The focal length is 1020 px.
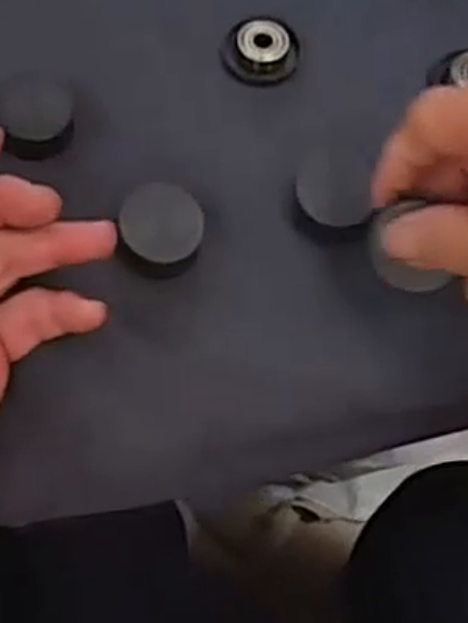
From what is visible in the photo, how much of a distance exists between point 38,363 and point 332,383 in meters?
0.11

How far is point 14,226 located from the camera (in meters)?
0.35

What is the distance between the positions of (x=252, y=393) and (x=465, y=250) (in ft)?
0.31

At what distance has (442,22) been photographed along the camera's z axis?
459 millimetres

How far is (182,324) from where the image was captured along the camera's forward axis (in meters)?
0.38

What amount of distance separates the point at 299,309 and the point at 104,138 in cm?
11.5

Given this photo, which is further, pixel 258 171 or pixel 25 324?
pixel 258 171

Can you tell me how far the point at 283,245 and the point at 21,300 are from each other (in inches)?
4.21

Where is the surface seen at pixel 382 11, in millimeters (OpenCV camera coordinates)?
(65, -131, 459)

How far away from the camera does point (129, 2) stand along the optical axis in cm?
46.3

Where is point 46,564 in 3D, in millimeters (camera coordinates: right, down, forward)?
(-90, 121, 475)

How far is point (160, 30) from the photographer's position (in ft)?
1.50

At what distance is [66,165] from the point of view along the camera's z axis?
424 millimetres

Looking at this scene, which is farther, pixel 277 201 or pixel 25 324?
pixel 277 201

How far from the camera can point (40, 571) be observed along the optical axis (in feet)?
1.55

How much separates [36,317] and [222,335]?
0.07m

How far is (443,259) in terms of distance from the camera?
0.34m

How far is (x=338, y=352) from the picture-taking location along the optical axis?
38.3 cm

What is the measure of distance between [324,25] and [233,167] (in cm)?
8.4

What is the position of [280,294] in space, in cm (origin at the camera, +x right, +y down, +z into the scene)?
(1.7, -0.6, 39.1)
